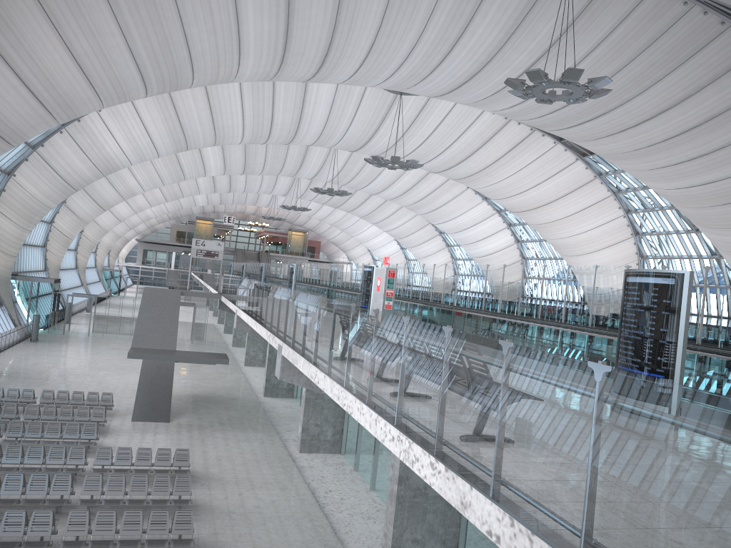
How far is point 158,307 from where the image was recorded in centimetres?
2785

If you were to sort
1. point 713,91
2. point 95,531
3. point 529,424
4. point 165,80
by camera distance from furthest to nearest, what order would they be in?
point 713,91
point 165,80
point 95,531
point 529,424

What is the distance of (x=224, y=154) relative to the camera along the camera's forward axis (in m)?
60.8

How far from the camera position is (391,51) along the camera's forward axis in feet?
95.4

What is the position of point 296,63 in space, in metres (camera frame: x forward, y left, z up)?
(29.54, 3.21, 9.84)

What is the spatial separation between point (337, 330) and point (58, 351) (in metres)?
36.5

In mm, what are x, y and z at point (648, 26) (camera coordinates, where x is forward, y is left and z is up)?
(27453, -12274, 10757)

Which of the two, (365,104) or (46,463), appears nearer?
(46,463)

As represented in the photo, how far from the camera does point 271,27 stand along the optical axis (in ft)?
86.2

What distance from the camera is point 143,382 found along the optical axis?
27.3m

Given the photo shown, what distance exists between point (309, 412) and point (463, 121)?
2905cm

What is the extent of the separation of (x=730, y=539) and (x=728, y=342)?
28.4ft

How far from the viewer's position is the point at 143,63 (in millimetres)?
26146

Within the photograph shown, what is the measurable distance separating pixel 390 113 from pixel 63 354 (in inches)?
1049

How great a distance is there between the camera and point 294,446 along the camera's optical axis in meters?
23.8

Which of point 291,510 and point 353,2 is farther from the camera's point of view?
point 353,2

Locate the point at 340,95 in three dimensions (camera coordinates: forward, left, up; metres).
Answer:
(42.93, 1.72, 12.08)

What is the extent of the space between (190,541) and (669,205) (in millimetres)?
42790

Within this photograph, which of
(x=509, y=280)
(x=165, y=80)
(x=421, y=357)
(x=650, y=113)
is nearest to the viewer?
(x=421, y=357)

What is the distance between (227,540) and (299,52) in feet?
69.5

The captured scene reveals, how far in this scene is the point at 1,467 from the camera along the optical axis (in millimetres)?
16826

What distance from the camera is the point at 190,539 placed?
543 inches

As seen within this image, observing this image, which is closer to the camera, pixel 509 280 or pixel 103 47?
pixel 509 280
